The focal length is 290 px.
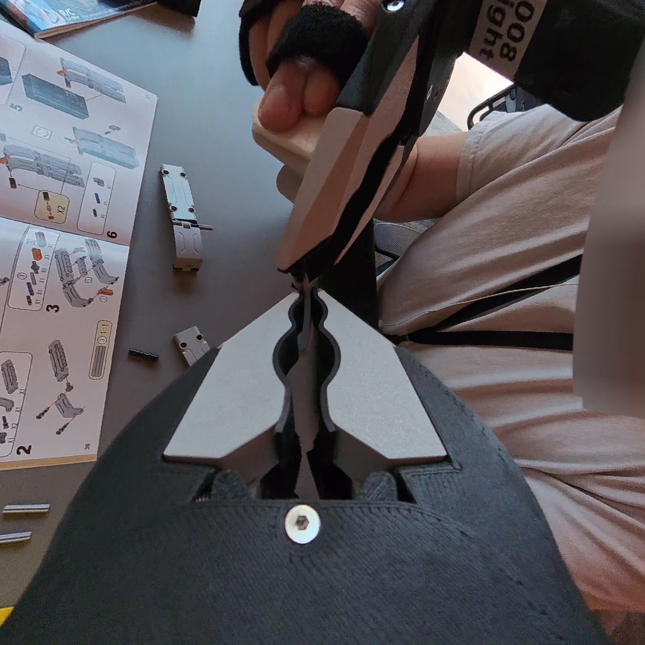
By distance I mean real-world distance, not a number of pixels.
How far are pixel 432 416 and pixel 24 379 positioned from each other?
0.276 m

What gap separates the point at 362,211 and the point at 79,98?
0.313 metres

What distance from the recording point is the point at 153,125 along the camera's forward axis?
11.94 inches

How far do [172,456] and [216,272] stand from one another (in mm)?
273

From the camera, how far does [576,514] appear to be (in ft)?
0.757

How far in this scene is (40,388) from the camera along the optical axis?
0.688 feet

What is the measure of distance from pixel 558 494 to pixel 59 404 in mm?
395

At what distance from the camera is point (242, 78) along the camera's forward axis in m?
0.390

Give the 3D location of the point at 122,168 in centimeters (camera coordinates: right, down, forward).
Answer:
(-19.1, -14.7, 27.2)

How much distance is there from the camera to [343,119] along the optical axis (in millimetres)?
108

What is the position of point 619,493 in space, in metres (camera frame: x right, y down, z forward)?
(0.214, 0.123, 0.223)

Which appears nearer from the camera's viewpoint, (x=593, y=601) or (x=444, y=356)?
(x=593, y=601)

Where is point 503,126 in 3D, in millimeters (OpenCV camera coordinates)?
(194, -210, 322)

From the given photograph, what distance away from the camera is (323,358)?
109mm

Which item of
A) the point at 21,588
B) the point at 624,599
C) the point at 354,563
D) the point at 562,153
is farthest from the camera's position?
the point at 562,153

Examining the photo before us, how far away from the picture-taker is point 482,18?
147 millimetres

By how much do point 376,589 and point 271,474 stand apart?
27.9 cm

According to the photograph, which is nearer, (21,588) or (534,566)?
(534,566)

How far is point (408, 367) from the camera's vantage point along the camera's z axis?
8.9 centimetres

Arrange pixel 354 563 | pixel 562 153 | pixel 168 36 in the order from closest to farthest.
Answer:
pixel 354 563 < pixel 562 153 < pixel 168 36

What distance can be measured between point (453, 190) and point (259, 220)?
23.9 cm

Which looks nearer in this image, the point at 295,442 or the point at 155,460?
the point at 155,460

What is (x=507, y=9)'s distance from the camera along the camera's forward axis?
137 mm
